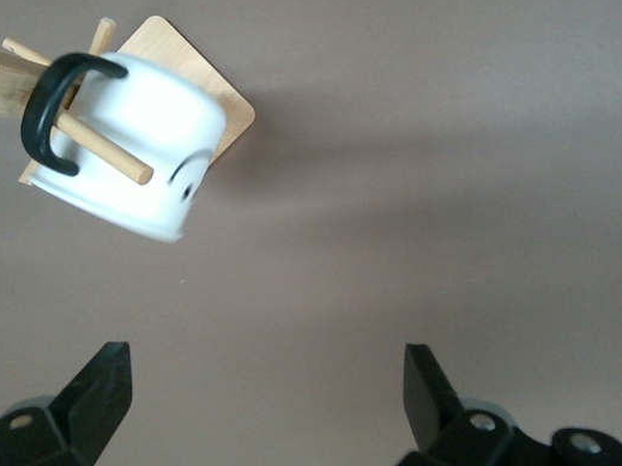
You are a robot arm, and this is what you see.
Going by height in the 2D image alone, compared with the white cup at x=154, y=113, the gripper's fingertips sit lower.
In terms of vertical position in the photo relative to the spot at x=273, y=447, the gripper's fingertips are further up.
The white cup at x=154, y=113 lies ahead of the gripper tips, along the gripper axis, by 9.9 centimetres.
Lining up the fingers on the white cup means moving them 6.9 centimetres to the left and 9.8 centimetres up.
